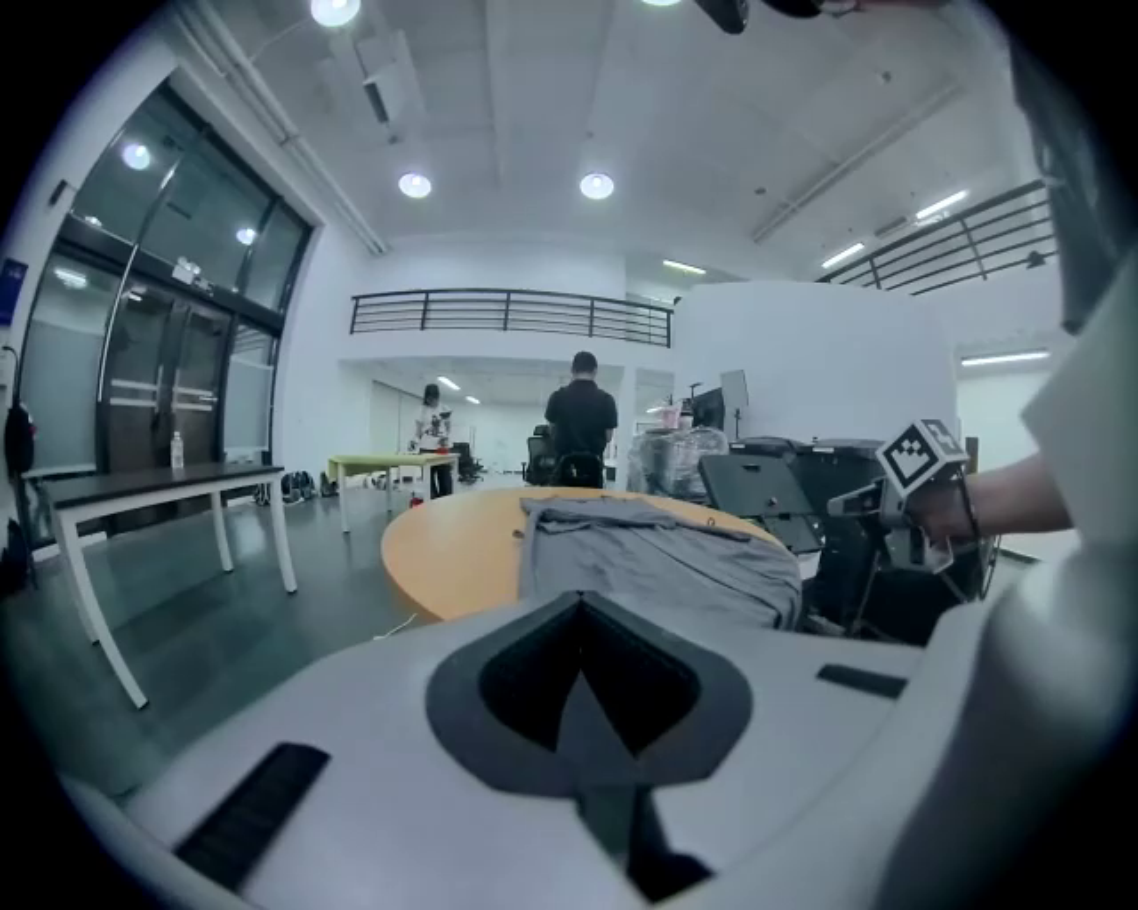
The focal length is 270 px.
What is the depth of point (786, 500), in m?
0.981
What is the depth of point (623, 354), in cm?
448.2
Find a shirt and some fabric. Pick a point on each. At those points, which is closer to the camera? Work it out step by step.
Shirt: pixel (578, 413), depth ≈ 168.2 cm
Fabric: pixel (607, 544), depth ≈ 53.2 cm
Compare the depths: 53.2 < 168.2
Closer to the camera: fabric
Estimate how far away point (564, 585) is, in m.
0.363
